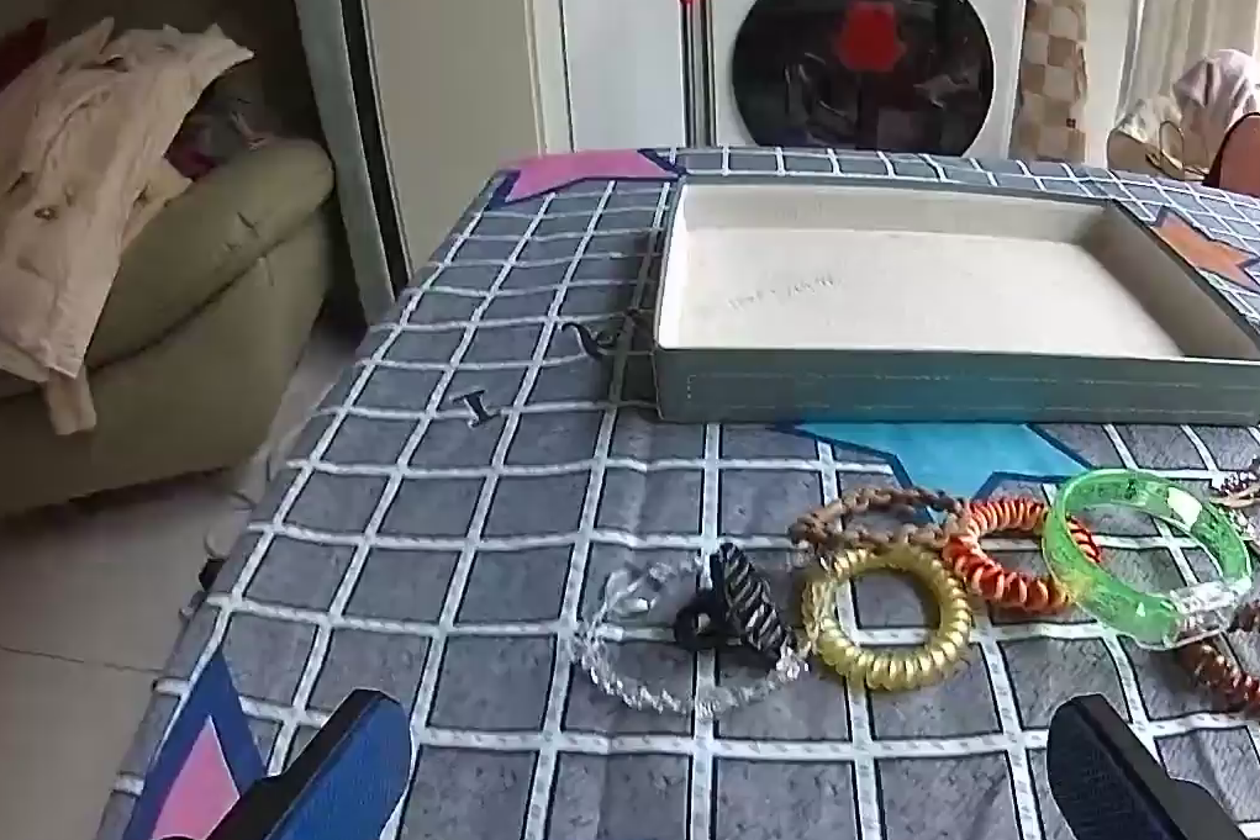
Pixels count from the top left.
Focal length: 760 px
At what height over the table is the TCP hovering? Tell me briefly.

The tips are 7.1 centimetres up.

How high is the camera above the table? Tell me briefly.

It's 18.3 centimetres up.

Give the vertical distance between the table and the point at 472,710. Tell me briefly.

It's 0.0 centimetres up.

